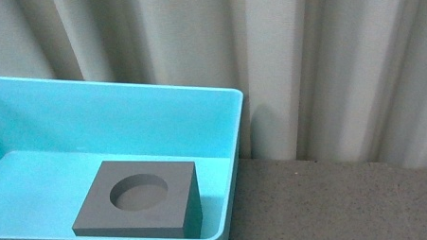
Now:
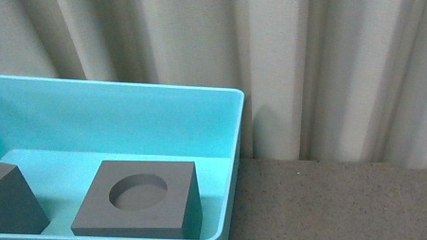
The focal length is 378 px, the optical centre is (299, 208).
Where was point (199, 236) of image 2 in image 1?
[199, 236]
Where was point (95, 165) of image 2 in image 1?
[95, 166]
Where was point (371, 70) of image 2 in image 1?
[369, 70]
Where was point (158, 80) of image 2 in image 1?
[156, 81]
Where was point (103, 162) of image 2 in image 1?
[103, 162]
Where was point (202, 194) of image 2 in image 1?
[202, 194]
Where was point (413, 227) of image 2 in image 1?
[411, 226]
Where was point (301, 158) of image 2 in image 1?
[299, 158]
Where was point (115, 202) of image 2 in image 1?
[116, 203]
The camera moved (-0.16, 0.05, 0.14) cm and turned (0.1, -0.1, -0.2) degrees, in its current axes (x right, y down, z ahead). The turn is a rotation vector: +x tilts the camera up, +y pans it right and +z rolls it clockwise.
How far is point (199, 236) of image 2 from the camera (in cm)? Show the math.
In image 1: (199, 236)
Lens distortion: small
Without the rotation = (199, 236) rotated by (-0.1, 0.1, 0.2) degrees = (200, 236)
Disparity in x = 200 - 199 = 1 px, too small to triangulate
Depth ~ 40.1 cm
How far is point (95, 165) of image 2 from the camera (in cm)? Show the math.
In image 1: (95, 166)
Lens distortion: small
Without the rotation = (95, 166) rotated by (-0.1, 0.1, 0.2) degrees = (96, 166)
Disparity in x = 96 - 95 = 1 px, too small to triangulate
Depth ~ 48.2 cm
